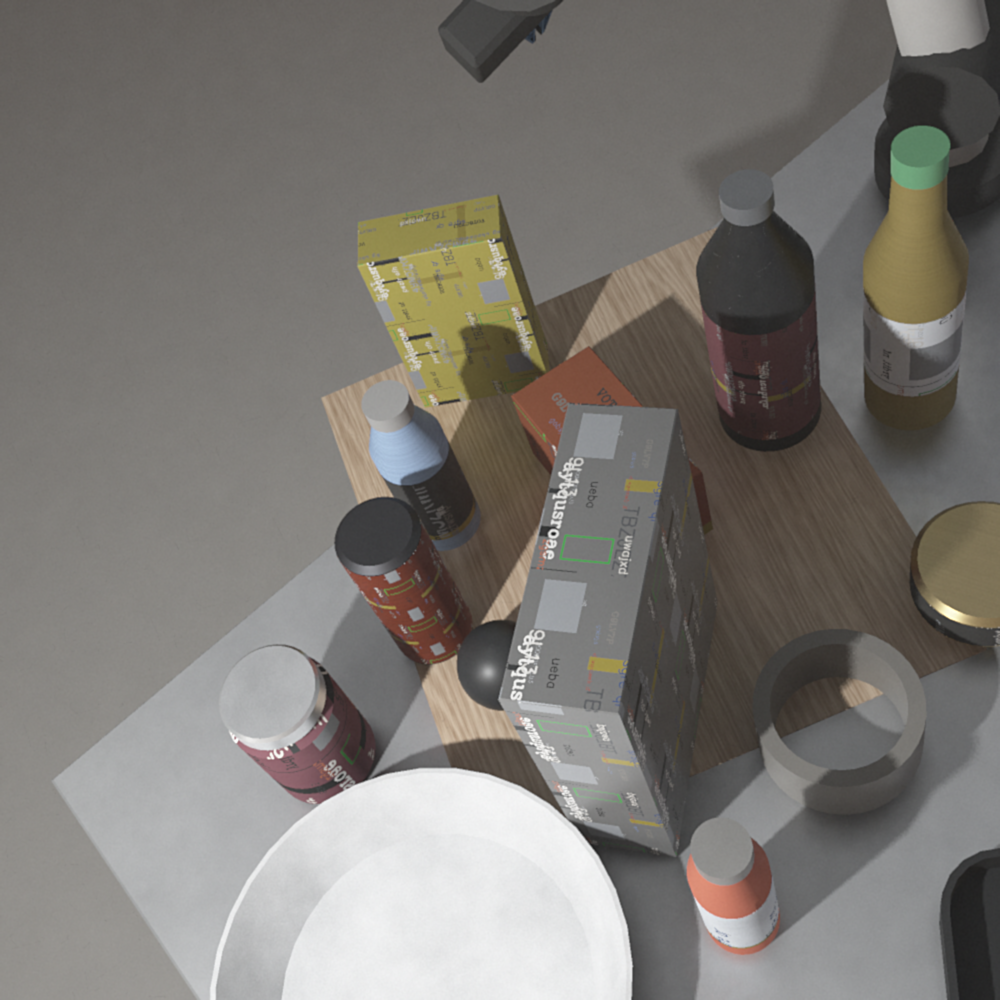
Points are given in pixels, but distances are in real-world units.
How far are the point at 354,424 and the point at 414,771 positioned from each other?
301 mm

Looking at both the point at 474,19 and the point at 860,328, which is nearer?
the point at 474,19

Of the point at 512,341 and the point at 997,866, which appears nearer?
the point at 997,866

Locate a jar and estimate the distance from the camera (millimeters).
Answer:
[296, 723], 785 millimeters

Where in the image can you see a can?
(403, 579)

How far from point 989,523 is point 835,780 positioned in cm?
19.1

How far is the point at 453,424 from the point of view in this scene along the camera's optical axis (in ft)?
3.281

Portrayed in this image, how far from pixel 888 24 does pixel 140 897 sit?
1.908 m

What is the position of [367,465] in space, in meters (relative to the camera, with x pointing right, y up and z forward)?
(-0.096, 0.025, 0.999)

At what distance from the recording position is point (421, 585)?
821 millimetres

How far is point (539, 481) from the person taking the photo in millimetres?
958

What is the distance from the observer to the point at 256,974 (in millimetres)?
802

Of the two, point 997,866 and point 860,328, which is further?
point 860,328

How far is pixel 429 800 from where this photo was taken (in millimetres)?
828

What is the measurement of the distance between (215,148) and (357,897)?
6.176 feet

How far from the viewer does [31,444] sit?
2188 mm

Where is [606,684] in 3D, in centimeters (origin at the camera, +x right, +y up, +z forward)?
(4.9, -8.4, 62.9)

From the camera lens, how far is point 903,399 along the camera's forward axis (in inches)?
34.91

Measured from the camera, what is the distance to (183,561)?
2.005m
